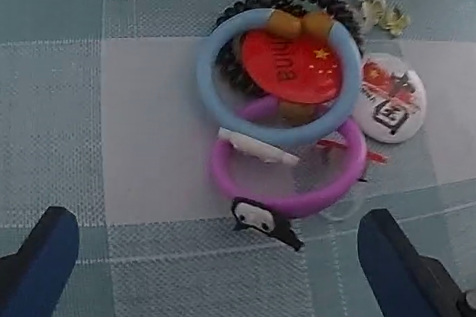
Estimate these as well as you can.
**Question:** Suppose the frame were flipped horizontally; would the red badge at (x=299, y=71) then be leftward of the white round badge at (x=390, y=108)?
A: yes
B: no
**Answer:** B: no

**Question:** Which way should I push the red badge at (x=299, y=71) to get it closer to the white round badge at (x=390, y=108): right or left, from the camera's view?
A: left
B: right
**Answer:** B: right

